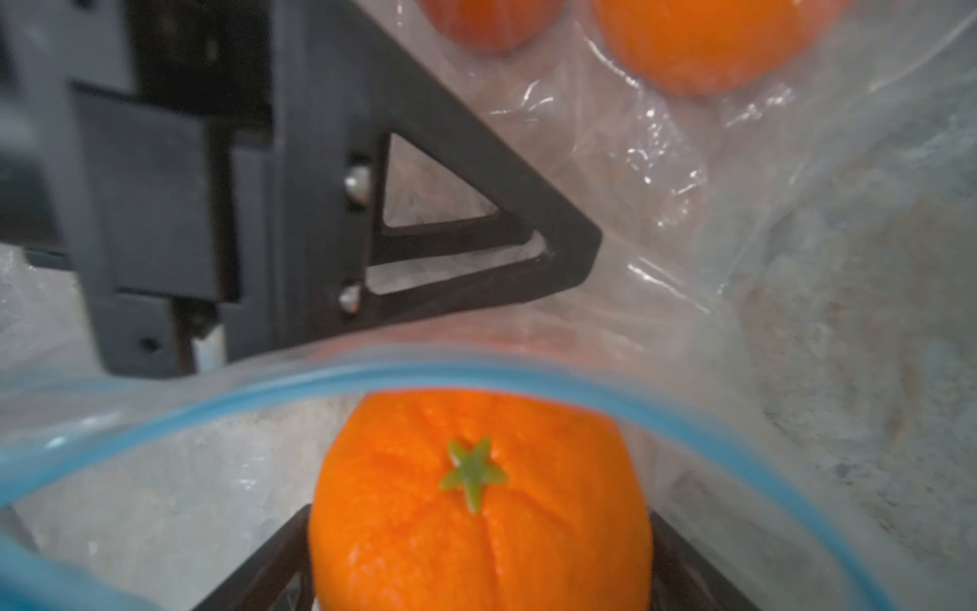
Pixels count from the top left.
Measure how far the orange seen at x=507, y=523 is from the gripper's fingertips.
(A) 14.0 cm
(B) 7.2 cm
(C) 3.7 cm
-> (C)
